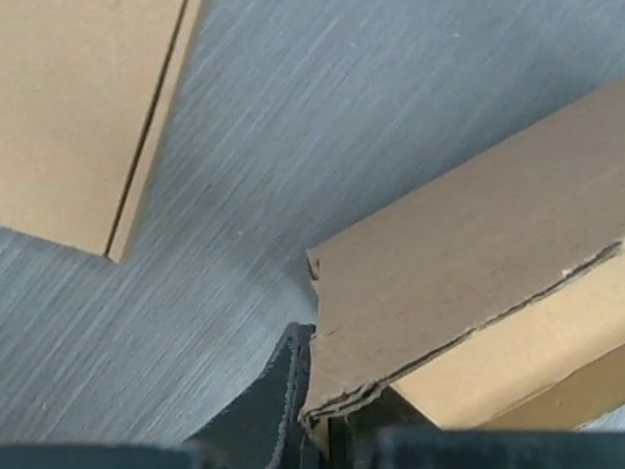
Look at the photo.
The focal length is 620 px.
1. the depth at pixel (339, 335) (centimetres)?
12.7 cm
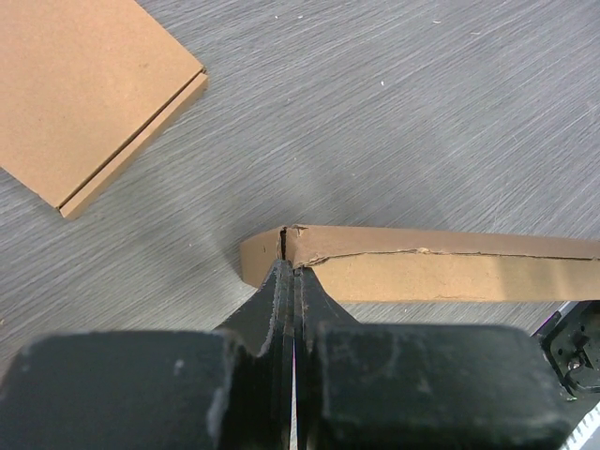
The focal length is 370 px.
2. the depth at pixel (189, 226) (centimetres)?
26.8 cm
